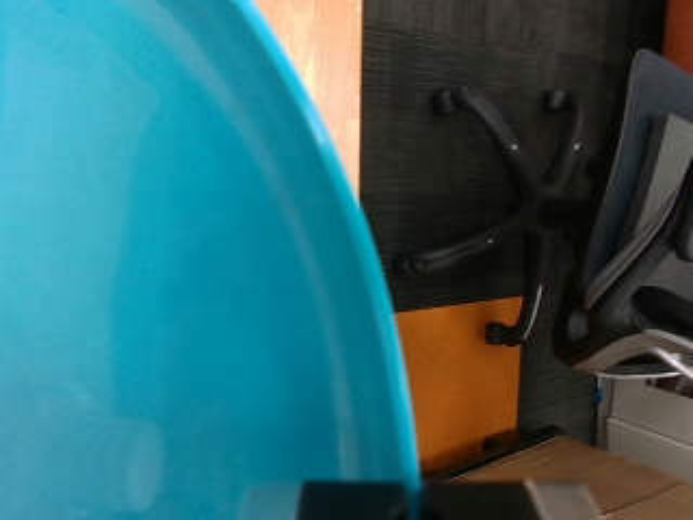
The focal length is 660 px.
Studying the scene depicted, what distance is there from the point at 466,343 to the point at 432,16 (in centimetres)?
74.5

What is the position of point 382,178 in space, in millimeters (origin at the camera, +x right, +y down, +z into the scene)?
(51, -168, 1386)

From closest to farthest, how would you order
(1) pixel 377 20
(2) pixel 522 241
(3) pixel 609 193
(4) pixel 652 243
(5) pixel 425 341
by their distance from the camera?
1. (4) pixel 652 243
2. (3) pixel 609 193
3. (1) pixel 377 20
4. (5) pixel 425 341
5. (2) pixel 522 241

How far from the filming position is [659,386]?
178.6 centimetres

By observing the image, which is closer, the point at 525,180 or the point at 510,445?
the point at 525,180

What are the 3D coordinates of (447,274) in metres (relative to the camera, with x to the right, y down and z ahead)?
(0.206, 0.035, 1.524)

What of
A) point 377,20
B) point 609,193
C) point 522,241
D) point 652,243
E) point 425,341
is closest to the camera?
point 652,243

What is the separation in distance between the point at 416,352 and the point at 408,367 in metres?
0.040

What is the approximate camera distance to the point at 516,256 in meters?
1.650

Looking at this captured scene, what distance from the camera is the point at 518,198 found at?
146.4 cm

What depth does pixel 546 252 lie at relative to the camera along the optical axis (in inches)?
59.37

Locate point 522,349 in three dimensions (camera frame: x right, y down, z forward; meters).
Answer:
(0.424, 0.234, 1.705)

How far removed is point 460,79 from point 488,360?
67.8 centimetres

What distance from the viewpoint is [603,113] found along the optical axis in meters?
1.764

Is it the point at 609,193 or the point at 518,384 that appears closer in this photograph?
the point at 609,193

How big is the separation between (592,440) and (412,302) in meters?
0.832

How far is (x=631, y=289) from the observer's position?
100.1 cm

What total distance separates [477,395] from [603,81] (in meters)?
0.881

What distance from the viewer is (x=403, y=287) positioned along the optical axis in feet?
4.769

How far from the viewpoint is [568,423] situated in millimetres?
1856

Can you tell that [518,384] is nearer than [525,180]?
No

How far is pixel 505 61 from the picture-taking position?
1.544m

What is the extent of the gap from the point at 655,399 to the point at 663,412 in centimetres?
3.9
